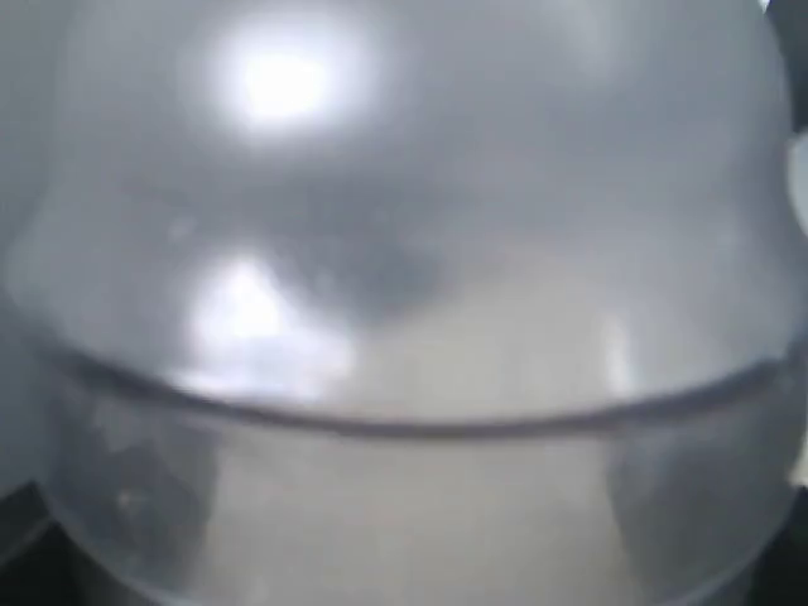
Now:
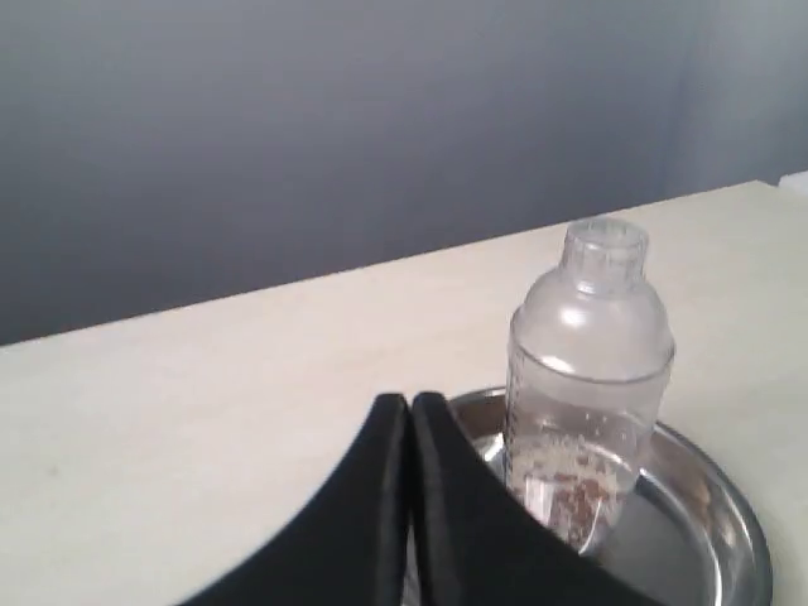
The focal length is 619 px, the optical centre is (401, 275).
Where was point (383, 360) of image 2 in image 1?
out of view
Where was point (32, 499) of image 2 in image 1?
out of view
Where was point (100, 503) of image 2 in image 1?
out of view
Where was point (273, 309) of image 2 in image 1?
out of view
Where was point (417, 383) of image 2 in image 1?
out of view
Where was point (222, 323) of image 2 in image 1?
out of view
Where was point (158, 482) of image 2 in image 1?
out of view
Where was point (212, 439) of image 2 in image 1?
out of view
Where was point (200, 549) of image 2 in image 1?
out of view
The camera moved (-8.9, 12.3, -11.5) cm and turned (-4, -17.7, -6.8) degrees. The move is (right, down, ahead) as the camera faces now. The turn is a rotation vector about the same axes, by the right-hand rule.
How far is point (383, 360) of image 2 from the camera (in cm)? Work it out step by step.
Match in image 1: out of view, so can't triangulate
Estimated depth ≈ 57.2 cm
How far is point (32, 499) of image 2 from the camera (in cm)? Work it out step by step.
Match in image 1: out of view, so can't triangulate
Estimated depth ≈ 43.9 cm
